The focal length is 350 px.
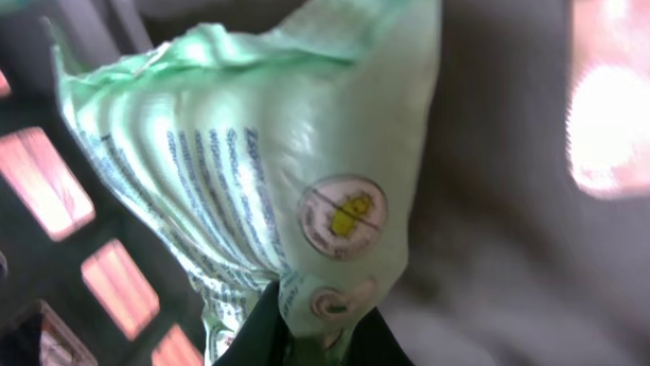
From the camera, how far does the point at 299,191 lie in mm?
71

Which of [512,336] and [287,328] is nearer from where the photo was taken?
[287,328]

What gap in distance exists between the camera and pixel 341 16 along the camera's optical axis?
68 mm

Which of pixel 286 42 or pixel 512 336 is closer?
pixel 286 42

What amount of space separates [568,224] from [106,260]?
120 millimetres

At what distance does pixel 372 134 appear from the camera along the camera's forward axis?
69mm

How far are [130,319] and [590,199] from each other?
0.123 m

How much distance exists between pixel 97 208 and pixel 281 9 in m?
0.071

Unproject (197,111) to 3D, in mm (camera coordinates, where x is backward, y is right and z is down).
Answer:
(-73, -27, -15)

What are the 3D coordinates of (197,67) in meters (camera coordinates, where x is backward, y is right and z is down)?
(-0.076, -0.028, -0.026)

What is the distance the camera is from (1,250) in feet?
0.243

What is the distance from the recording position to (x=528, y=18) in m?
0.066

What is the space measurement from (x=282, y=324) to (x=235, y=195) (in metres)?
0.029

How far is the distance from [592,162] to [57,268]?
12.7cm

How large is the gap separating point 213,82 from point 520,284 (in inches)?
3.71

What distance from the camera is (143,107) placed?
3.02 inches

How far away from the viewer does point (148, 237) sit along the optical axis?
0.104 metres

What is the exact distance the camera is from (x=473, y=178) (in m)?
0.084

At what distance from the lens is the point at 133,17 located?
0.272 feet

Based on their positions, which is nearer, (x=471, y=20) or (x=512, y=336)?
(x=471, y=20)

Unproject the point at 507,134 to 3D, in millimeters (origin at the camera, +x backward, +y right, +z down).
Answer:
(-77, 41, -11)
